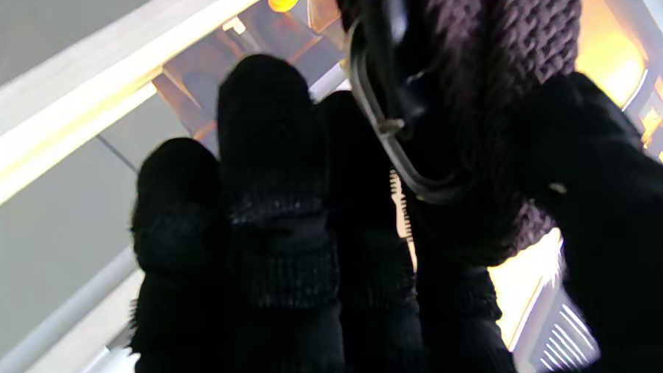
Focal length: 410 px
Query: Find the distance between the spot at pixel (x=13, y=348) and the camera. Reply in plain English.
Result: Depth: 31.1 cm.
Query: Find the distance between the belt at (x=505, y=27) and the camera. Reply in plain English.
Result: Depth: 8.2 cm.
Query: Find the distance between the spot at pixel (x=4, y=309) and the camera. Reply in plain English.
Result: Depth: 31.4 cm.
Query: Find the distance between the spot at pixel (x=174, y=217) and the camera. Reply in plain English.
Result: Depth: 8.1 cm.
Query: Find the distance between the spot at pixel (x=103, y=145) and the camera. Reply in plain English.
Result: Depth: 36.1 cm.
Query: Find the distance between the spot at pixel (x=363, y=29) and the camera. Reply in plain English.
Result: Depth: 8.7 cm.
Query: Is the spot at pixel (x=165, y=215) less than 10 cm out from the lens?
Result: yep
